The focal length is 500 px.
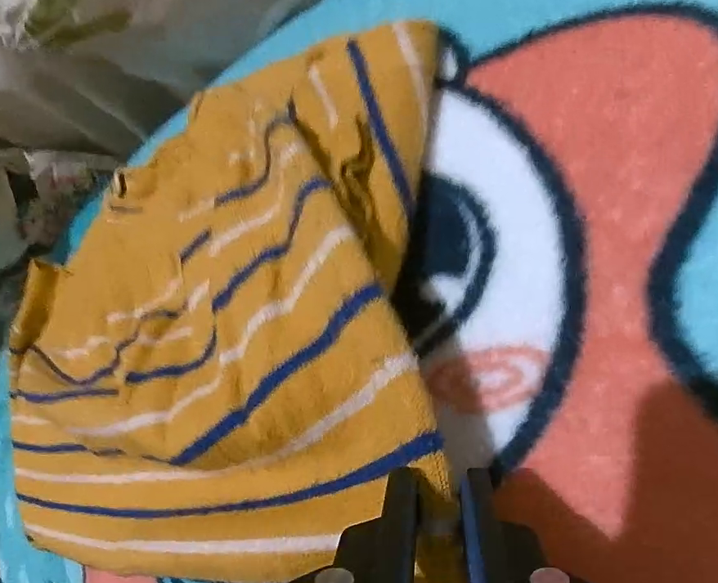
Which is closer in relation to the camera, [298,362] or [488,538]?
[488,538]

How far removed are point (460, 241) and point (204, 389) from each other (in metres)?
0.107

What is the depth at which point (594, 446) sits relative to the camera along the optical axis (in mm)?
120

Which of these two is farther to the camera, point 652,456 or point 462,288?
point 462,288

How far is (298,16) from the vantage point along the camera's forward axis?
0.999ft

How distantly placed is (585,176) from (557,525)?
4.22 inches

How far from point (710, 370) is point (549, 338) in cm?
4.8

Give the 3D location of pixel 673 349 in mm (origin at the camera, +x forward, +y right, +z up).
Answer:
(114, 83, -14)

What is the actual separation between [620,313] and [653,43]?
101 millimetres

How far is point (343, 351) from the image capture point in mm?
145

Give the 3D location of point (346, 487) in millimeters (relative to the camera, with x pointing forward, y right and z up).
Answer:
(143, -5, -58)

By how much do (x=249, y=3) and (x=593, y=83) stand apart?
0.794 ft

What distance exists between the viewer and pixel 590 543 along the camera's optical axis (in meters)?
0.112

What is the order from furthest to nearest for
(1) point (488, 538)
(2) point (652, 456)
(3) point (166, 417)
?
(3) point (166, 417) > (2) point (652, 456) > (1) point (488, 538)

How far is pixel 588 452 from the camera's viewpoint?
12.1 centimetres

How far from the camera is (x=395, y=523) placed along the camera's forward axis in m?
0.092

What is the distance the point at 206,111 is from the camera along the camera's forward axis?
28.8cm

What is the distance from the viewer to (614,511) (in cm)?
11.0

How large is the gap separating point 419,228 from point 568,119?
67 millimetres

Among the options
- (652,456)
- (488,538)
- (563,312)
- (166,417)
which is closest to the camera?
(488,538)

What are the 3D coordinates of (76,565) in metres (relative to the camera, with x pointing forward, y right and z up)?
(0.314, -0.238, -0.207)

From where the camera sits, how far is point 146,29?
303mm

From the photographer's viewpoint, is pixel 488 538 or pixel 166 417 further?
pixel 166 417
